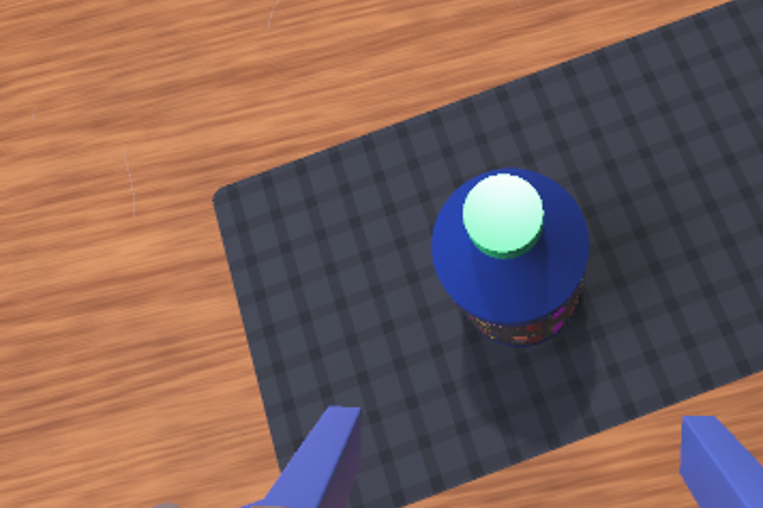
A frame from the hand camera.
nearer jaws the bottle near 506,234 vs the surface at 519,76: the bottle near 506,234
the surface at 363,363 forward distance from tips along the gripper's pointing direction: 0.27 m
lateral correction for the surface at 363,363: left
